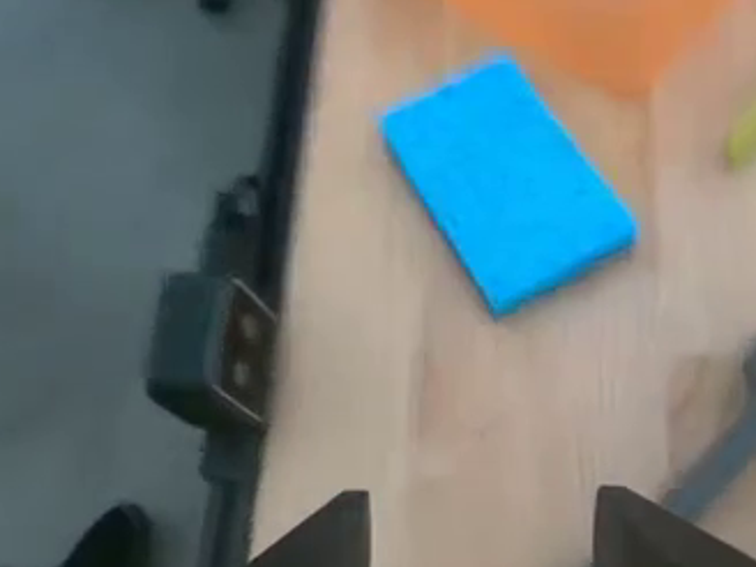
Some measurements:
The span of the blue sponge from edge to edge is 0.062m.
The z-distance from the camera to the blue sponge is 0.286m.
